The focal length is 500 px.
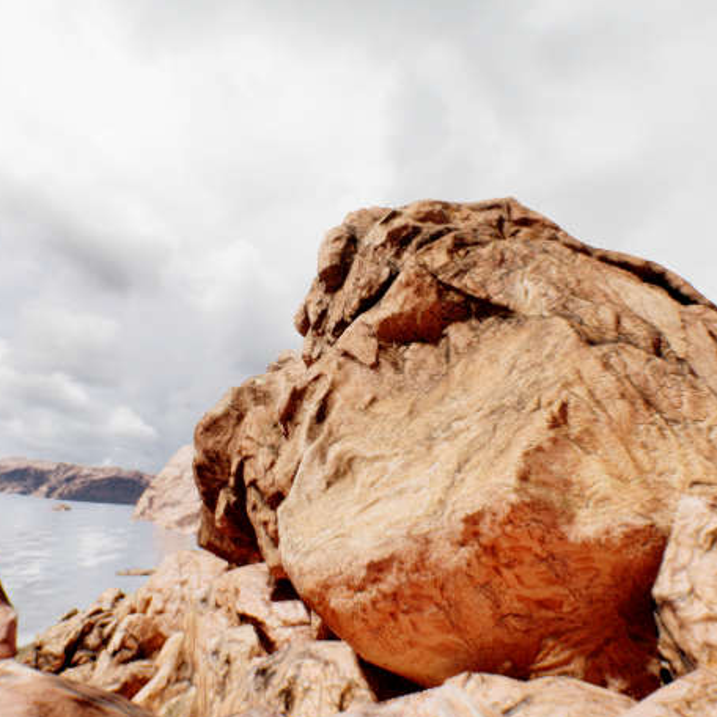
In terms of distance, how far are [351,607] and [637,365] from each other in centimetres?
1421

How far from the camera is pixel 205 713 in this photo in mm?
29262

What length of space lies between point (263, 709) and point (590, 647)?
12504mm

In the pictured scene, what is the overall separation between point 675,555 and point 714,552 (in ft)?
3.47

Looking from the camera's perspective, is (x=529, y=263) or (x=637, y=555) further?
(x=529, y=263)

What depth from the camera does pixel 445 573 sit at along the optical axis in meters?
15.1

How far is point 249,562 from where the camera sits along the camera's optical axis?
4058 cm

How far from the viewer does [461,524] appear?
1498 cm

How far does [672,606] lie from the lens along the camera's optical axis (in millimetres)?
13817

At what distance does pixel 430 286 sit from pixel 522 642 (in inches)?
584

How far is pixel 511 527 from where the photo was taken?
1466 cm

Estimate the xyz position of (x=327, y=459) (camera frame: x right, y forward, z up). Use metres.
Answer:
(-1.22, 19.23, -3.82)

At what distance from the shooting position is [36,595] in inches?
2713

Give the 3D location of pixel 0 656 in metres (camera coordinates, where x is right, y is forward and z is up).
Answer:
(-12.54, 17.32, -10.39)

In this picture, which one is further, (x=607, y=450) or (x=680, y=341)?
(x=680, y=341)

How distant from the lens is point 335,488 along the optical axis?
18.5 metres

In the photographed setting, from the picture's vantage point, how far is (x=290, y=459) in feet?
71.0

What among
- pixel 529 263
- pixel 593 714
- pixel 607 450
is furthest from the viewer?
pixel 529 263

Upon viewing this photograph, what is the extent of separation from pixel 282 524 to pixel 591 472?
10.2 meters

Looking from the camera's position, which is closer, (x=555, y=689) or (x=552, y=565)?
(x=555, y=689)

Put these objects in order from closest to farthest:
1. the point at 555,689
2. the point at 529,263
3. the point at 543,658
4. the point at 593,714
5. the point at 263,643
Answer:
1. the point at 593,714
2. the point at 555,689
3. the point at 543,658
4. the point at 529,263
5. the point at 263,643

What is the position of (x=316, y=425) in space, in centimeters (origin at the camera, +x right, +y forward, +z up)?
(-182, 2131, -279)

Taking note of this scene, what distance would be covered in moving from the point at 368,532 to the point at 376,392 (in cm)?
753
